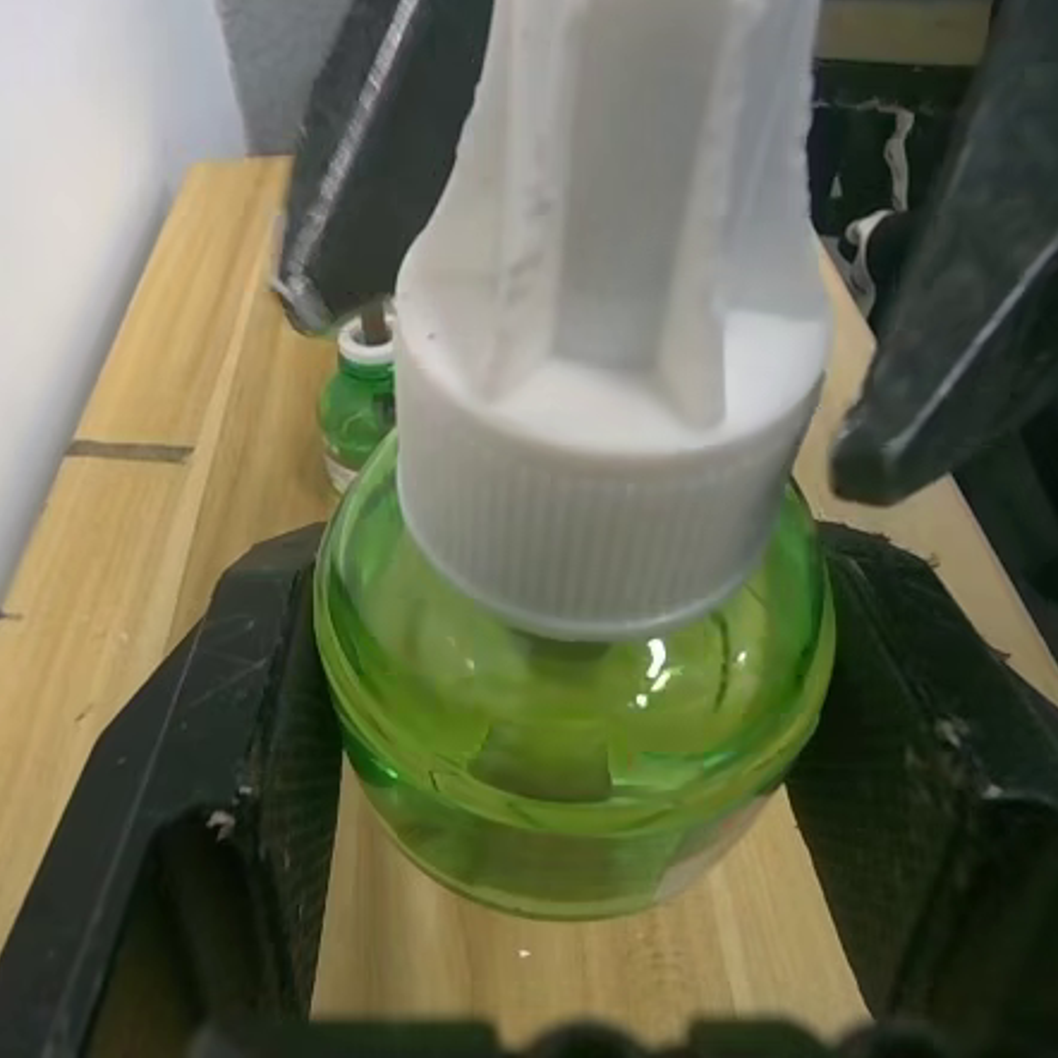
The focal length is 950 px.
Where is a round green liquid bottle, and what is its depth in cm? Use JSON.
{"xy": [561, 781], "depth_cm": 6.4}
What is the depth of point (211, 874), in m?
0.060
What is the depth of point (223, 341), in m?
0.381
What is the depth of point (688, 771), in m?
0.065
